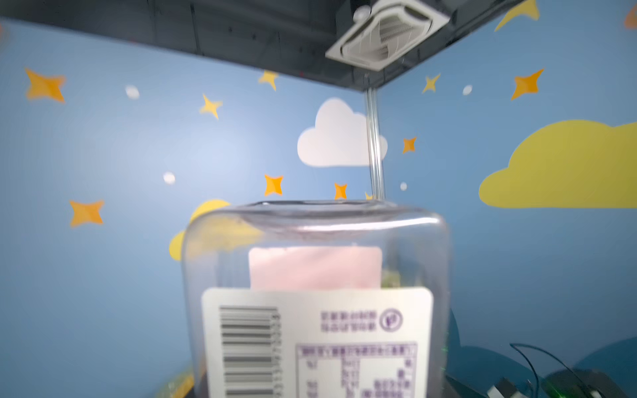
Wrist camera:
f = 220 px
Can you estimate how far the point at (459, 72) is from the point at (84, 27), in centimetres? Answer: 82.4 centimetres
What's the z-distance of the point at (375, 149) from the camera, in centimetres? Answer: 82.4 centimetres
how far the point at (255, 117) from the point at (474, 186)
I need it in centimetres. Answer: 61.1 centimetres
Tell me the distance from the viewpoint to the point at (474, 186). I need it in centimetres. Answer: 60.6 centimetres
